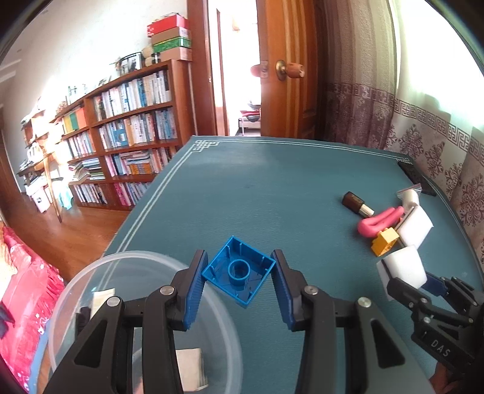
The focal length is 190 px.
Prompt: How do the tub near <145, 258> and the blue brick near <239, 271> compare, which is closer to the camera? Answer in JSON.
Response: {"estimate": "blue brick"}

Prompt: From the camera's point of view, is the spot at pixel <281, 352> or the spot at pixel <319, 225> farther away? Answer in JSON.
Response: {"estimate": "spot at pixel <319, 225>"}

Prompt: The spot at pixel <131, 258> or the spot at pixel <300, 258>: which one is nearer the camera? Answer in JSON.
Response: {"estimate": "spot at pixel <131, 258>"}

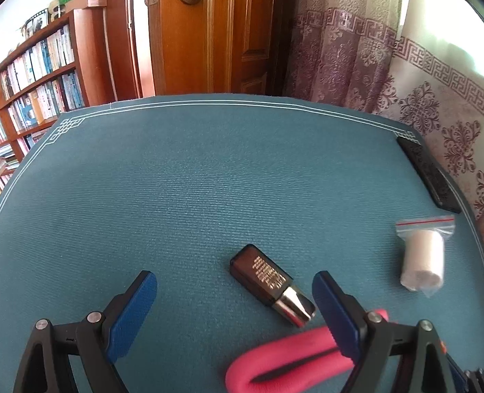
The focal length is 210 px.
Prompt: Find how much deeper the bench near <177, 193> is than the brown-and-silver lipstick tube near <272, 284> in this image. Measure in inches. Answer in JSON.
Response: {"estimate_in": 2.6}

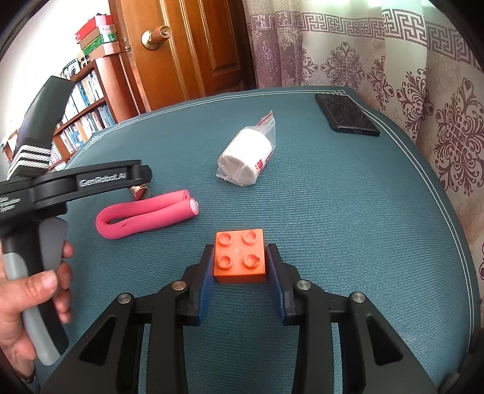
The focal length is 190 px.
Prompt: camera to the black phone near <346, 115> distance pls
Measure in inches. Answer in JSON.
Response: {"estimate_in": 9.0}

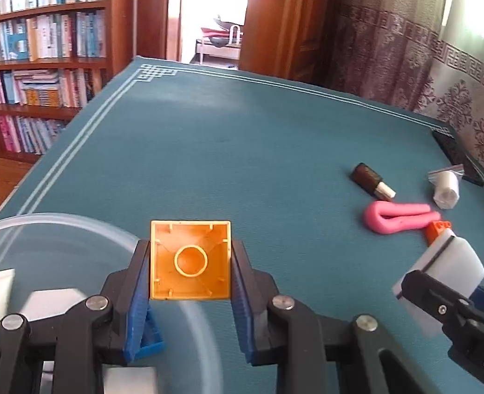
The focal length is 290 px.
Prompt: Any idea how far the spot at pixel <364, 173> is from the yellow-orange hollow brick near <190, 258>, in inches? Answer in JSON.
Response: {"estimate_in": 10.8}

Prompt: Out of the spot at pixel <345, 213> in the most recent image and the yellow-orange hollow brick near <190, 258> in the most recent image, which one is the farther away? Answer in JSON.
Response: {"estimate": "spot at pixel <345, 213> in the most recent image"}

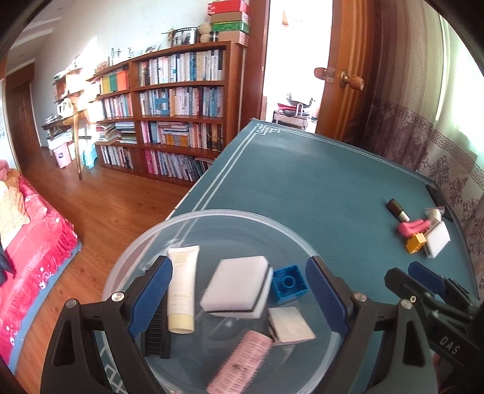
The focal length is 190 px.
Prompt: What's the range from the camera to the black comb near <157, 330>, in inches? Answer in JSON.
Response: {"estimate_in": 5.1}

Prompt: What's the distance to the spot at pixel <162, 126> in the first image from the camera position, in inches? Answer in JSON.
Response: {"estimate_in": 41.0}

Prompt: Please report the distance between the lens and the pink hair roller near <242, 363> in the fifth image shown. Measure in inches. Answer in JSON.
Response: {"estimate_in": 4.3}

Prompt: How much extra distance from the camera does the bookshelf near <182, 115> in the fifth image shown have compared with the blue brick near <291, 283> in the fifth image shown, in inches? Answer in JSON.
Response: {"estimate_in": 38.5}

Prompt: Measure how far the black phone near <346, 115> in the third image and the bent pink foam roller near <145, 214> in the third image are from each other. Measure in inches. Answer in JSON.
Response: {"estimate_in": 11.7}

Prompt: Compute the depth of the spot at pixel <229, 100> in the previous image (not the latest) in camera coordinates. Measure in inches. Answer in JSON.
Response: {"estimate_in": 16.9}

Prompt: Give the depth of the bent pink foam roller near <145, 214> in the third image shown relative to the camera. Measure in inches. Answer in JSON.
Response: {"estimate_in": 5.9}

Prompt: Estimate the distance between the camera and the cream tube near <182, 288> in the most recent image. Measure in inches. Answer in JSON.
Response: {"estimate_in": 6.3}

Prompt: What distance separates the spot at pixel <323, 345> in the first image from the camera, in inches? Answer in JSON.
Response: {"estimate_in": 1.8}

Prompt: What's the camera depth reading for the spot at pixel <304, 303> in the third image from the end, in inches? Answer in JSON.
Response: {"estimate_in": 2.6}

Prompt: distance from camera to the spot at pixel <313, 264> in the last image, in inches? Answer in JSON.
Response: {"estimate_in": 3.9}

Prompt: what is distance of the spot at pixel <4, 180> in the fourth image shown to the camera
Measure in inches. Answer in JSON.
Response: {"estimate_in": 43.0}

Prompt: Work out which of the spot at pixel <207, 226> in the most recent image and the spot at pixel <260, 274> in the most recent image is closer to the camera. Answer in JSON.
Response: {"estimate": "spot at pixel <260, 274> in the most recent image"}

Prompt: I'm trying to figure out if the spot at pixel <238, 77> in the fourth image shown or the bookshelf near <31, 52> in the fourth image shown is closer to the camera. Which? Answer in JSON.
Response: {"estimate": "spot at pixel <238, 77> in the fourth image shown"}

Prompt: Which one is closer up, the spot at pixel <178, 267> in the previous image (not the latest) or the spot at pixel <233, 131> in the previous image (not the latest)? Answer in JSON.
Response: {"estimate": "spot at pixel <178, 267> in the previous image (not the latest)"}

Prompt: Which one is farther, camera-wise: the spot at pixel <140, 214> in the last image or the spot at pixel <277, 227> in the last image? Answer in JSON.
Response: {"estimate": "spot at pixel <140, 214> in the last image"}

